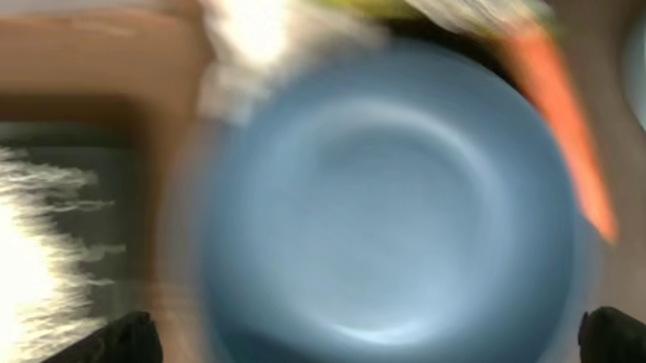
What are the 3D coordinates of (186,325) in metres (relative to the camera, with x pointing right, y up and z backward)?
(-0.078, -0.083, -0.285)

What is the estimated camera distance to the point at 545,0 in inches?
10.68

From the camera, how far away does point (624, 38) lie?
10.51 inches

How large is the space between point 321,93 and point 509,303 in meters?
0.159

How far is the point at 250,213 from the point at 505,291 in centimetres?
15.1

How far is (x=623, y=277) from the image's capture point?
265mm

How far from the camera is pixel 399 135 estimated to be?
275mm

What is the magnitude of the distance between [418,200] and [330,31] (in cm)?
10.9

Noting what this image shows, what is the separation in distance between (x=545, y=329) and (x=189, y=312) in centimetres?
19.7

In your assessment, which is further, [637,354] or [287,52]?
[287,52]

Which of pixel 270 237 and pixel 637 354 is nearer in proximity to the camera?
pixel 637 354

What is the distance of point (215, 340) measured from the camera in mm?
243

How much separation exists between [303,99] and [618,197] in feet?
0.631

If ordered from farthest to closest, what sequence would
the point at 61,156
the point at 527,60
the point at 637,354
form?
the point at 61,156, the point at 527,60, the point at 637,354

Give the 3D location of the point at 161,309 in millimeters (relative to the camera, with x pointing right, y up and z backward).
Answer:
(-92, -73, -285)

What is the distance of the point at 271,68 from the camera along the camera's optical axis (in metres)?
0.269

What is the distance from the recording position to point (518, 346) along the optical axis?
0.246 meters

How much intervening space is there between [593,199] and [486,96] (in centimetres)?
8.6

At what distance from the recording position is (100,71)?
0.960 feet

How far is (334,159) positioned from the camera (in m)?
0.278

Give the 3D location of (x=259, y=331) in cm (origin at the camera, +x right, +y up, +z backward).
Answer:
(-3.4, -8.1, -26.6)

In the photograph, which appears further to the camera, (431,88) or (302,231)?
(302,231)

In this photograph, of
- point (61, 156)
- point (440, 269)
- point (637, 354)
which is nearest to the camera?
point (637, 354)
